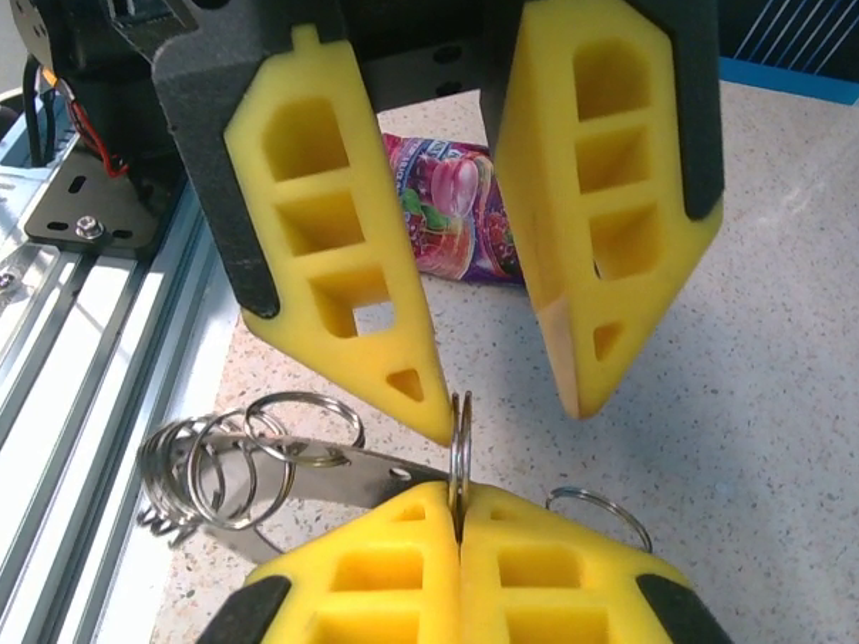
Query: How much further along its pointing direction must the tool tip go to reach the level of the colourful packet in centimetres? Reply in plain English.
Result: Around 28.7 centimeters to go.
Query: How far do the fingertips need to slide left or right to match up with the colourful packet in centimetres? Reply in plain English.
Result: Just about 0.1 centimeters to the left.
